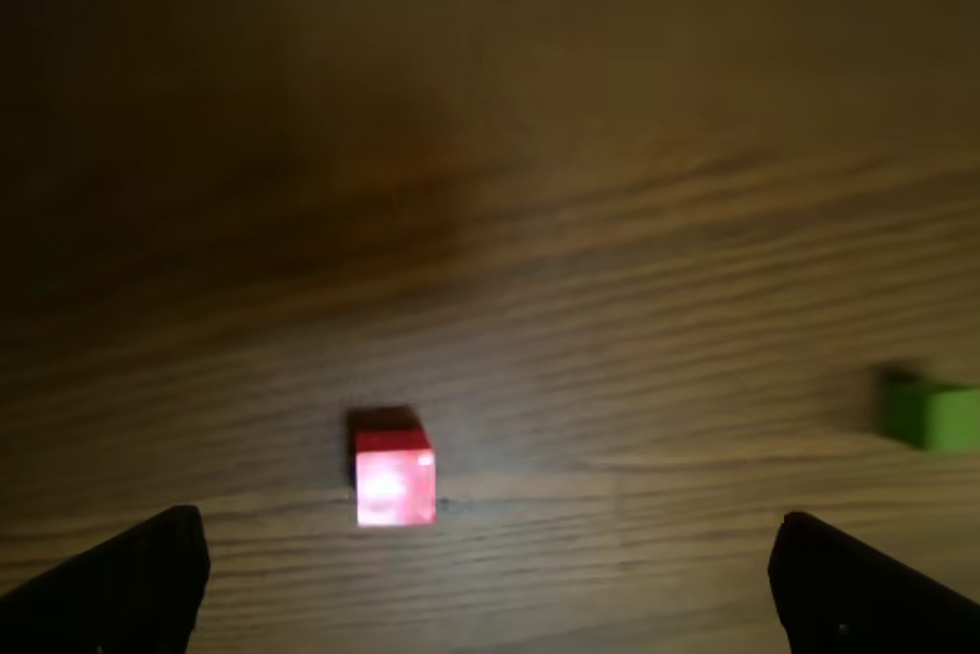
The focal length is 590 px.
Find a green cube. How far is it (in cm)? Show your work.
Pixel: (935, 415)
Opposite edges: (930, 450), (940, 383)
Apparent size = √((940 - 930)² + (450 - 383)²) = 68 px
Actual size ≈ 2.8 cm
Distance = focal length × actual size / apparent size = 590 × 2.8 / 68 = 24.3 cm
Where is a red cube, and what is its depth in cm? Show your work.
Pixel: (394, 453)
Opposite edges: (356, 477), (434, 477)
Apparent size = 434 - 356 = 78 px
Actual size ≈ 2.6 cm
Distance = focal length × actual size / apparent size = 590 × 2.6 / 78 = 19.7 cm
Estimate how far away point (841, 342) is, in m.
0.262
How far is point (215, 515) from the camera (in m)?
0.214
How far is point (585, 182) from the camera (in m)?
0.233
